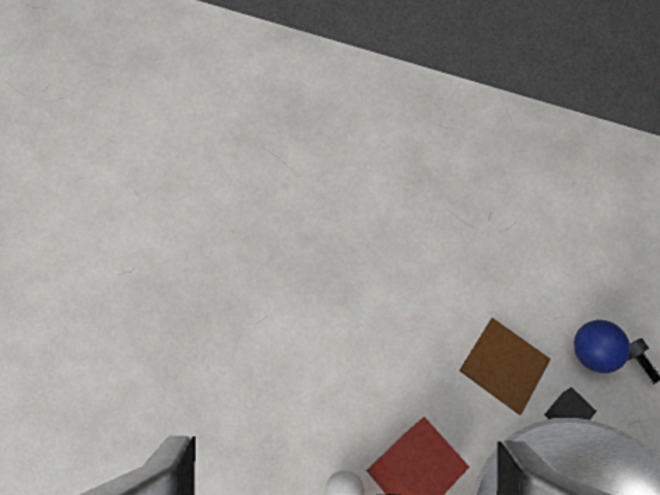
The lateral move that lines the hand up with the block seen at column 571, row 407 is 18.0 centimeters to the right.
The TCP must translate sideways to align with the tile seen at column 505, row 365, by 13.8 centimeters to the right.
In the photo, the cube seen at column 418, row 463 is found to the right of the gripper.
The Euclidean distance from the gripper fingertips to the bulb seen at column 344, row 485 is 31.0 centimeters.
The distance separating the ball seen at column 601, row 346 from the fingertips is 41.2 centimeters.
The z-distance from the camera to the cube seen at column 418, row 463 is 44.4 centimeters.
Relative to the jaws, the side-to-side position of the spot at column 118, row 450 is 13.5 centimeters to the left.
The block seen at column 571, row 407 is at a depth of 50.8 centimeters.
